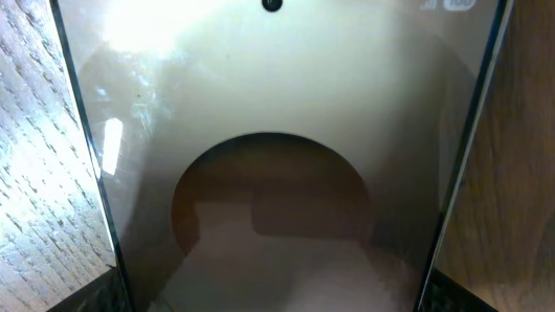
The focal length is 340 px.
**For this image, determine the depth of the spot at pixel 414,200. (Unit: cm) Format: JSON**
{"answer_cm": 8.5}

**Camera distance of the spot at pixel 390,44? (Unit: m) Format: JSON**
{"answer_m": 0.071}

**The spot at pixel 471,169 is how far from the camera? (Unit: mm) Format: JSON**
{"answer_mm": 83}

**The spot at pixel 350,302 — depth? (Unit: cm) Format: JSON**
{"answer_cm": 9.3}

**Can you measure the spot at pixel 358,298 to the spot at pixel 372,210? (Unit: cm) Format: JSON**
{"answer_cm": 2.7}

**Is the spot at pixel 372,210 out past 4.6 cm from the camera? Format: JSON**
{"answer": true}

